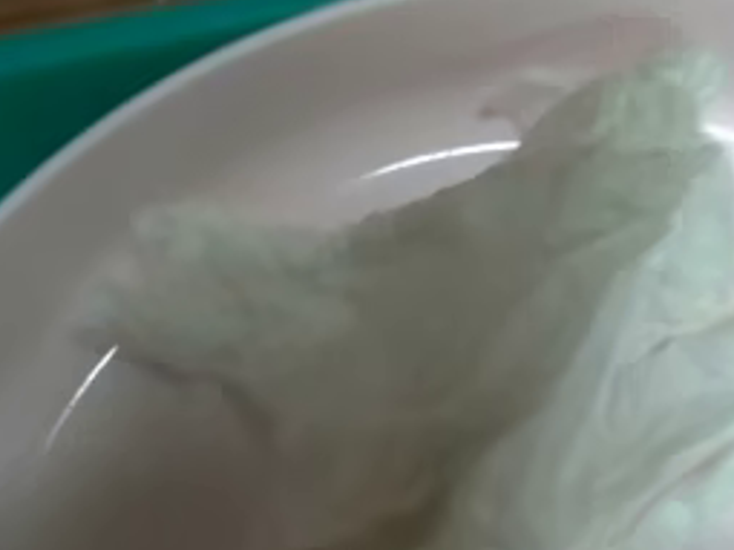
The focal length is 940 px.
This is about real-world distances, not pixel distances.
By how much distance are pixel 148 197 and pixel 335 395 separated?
1.29 inches

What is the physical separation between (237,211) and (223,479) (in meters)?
0.03

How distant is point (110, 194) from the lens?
0.366 ft

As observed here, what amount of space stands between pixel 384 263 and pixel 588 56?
3.6 cm

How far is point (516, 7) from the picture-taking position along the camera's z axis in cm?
11.0

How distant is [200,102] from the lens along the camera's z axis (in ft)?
0.36

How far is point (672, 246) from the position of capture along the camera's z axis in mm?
117

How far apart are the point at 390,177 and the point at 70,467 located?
0.05 m

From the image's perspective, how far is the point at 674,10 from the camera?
0.360 ft

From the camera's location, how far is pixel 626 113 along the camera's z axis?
0.378 ft

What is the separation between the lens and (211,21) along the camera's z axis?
4.64 inches

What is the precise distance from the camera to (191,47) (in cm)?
11.8

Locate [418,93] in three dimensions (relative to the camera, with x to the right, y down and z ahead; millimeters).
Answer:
(7, -22, 114)

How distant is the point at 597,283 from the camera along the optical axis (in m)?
0.12

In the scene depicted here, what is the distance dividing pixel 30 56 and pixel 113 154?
0.02 metres

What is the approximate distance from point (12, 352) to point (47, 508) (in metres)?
0.02

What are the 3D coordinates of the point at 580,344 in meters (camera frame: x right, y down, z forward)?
(0.027, 0.009, 0.116)

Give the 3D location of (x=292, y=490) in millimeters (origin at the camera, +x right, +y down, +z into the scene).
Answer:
(-9, 28, 120)
